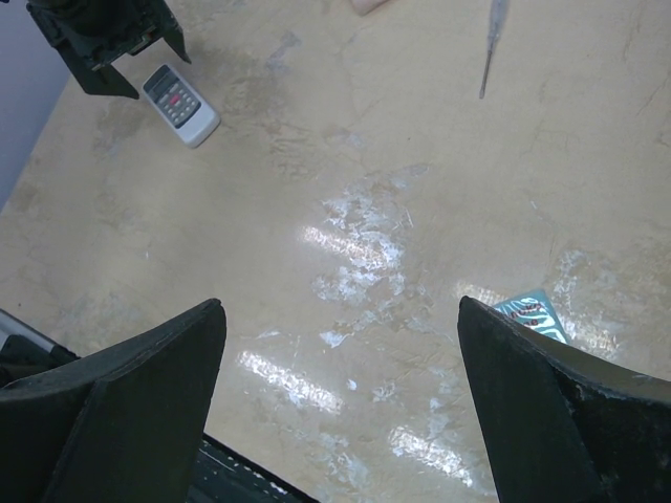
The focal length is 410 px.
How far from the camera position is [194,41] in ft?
1.829

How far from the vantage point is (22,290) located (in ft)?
1.786

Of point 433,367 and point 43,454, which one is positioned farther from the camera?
point 433,367

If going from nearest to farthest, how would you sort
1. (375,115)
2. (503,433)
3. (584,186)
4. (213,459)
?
(503,433) → (584,186) → (213,459) → (375,115)

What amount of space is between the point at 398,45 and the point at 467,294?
0.289m

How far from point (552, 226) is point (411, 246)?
127 millimetres

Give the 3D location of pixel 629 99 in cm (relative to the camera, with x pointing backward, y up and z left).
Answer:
(-37.4, 14.6, -26.2)

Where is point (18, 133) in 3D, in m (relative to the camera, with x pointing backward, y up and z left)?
(-0.604, 0.184, 0.482)

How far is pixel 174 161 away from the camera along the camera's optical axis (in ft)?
1.696

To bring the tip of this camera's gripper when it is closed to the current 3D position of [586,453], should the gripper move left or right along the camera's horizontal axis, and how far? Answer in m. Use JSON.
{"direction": "right", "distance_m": 0.042}

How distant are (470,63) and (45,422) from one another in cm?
46.8

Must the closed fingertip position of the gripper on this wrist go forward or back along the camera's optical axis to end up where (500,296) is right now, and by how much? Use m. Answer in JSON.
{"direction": "forward", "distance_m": 0.219}

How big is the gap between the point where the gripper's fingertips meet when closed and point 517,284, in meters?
0.267

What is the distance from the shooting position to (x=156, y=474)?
0.096 metres

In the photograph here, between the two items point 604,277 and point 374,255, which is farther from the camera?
point 374,255

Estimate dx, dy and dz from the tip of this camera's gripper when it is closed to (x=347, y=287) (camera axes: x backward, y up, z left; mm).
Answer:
(-263, -12, -5)

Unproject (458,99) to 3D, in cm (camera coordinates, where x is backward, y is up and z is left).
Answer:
(-42.3, 16.4, -11.8)

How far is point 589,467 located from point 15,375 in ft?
1.752

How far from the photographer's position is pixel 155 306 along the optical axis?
0.476 metres

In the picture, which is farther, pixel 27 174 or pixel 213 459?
pixel 27 174

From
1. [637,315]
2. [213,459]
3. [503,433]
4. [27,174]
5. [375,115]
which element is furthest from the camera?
[27,174]

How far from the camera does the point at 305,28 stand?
1.656ft

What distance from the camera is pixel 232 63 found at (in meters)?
0.527

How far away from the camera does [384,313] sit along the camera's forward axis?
39.6cm

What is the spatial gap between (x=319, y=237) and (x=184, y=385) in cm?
32.8

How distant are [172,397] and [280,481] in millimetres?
333

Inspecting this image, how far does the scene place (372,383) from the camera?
384 millimetres
